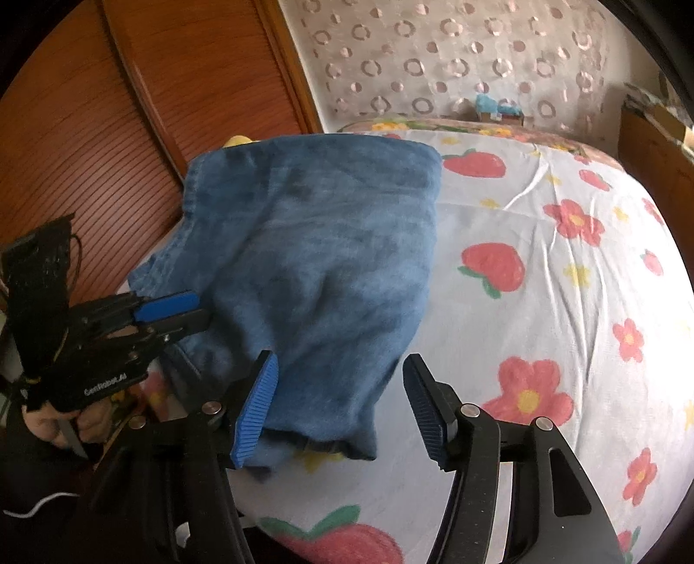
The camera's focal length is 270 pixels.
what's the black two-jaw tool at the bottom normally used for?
gripping and picking things up
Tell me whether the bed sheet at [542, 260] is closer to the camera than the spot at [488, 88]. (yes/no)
Yes.
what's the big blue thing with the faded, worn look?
It's a piece of denim-like fabric, probably a garment.
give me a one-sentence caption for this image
A black gripper reaches toward a piece of fabric lying on a printed sheet in a room with wood panelling.
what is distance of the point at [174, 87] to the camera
56.5 cm.
